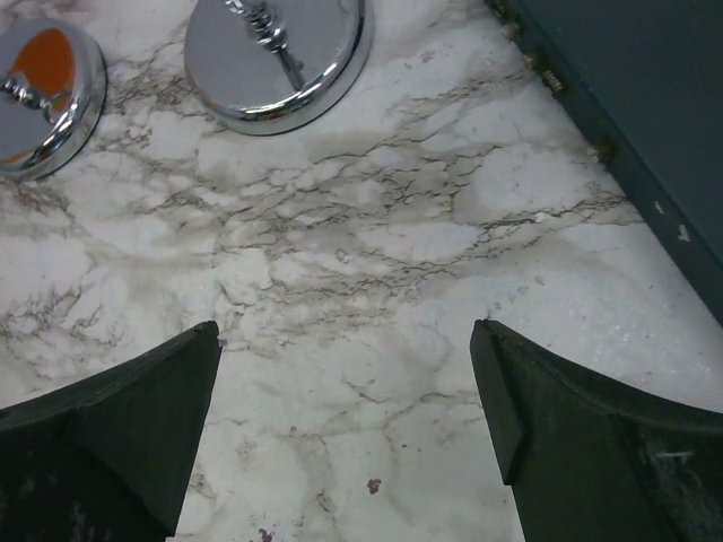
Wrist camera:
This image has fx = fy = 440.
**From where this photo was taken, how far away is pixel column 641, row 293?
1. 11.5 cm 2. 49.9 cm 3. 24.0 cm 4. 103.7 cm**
3. 24.0 cm

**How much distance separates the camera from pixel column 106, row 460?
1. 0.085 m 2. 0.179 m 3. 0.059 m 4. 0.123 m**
1. 0.085 m

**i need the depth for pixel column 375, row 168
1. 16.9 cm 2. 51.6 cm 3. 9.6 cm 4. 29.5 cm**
4. 29.5 cm

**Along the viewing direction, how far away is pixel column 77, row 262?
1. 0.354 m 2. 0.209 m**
1. 0.354 m

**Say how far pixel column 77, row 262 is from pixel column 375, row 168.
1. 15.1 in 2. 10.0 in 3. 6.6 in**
2. 10.0 in

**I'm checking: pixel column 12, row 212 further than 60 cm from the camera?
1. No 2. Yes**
1. No

